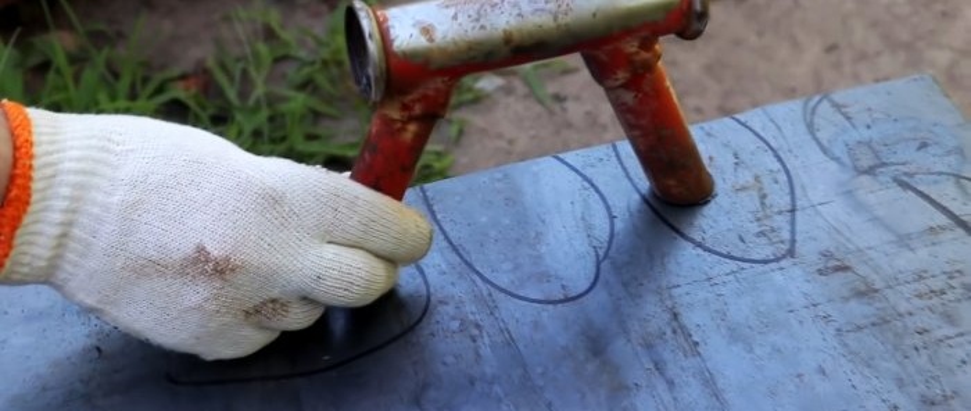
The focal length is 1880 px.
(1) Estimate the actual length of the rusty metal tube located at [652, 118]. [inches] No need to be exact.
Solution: 3 inches
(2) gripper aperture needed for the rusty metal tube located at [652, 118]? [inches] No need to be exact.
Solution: 1 inch
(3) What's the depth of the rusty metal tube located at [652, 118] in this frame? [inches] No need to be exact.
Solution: 35 inches
